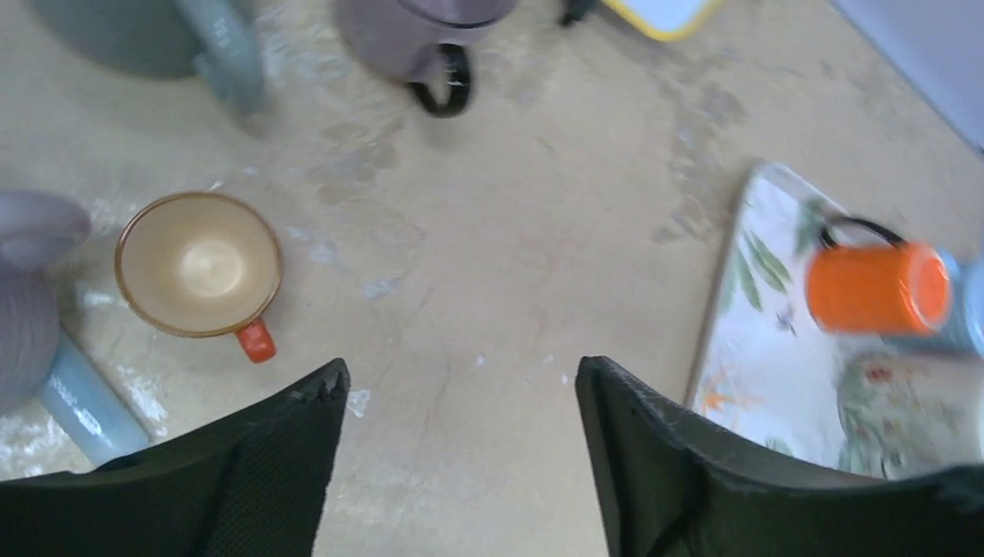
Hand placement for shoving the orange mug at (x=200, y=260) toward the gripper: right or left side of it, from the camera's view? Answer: left
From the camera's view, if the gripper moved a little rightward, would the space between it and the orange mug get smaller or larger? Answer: larger
